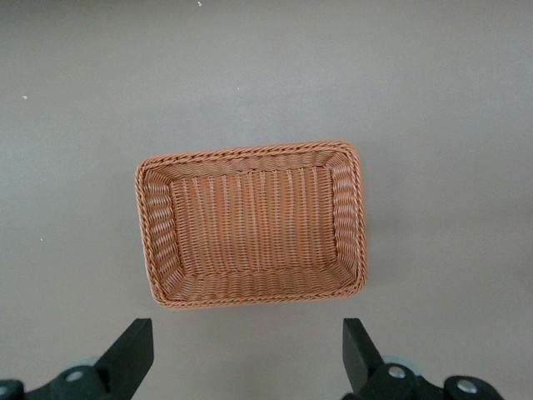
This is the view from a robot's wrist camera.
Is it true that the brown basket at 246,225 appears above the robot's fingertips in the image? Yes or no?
Yes.
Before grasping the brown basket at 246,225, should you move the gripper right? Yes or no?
No.
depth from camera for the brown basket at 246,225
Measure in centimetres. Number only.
55.1
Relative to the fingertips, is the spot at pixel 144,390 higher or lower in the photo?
Lower.
